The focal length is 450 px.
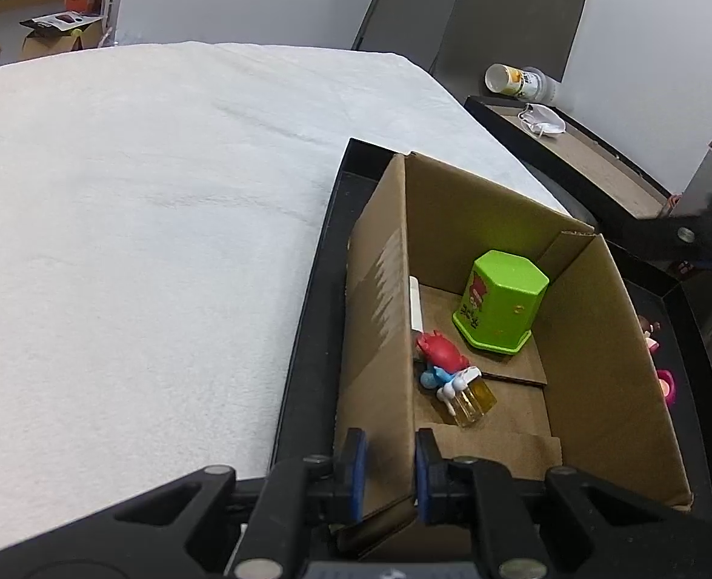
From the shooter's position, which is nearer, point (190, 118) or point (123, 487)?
point (123, 487)

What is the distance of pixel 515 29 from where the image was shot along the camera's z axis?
818mm

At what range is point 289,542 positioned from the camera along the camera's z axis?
2.50 inches

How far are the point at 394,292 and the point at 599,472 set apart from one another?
167 mm

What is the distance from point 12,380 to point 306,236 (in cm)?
23.3

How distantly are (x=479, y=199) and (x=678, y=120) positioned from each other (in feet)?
2.781

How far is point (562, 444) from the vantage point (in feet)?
0.868

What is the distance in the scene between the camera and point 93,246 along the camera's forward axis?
0.901 feet

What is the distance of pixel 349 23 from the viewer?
1.567 meters

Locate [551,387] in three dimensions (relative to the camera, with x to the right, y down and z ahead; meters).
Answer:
(0.139, 0.068, 0.294)

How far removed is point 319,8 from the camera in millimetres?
1462

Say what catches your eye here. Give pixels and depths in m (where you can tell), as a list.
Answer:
- open cardboard box (608, 364): 0.245 m
- small yellow bottle (472, 404): 0.250 m
- small doll (648, 335)
- black tray (308, 328)
- green hexagonal container (502, 304): 0.277 m
- white block (415, 304)

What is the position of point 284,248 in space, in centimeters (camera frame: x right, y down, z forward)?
(-5.3, -3.1, 32.9)

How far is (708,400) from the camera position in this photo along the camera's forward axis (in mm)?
358

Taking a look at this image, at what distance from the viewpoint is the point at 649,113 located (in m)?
0.812

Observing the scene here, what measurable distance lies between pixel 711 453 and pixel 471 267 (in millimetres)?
325

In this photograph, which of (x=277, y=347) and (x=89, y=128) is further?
(x=89, y=128)

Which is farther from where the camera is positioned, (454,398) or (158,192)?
(158,192)
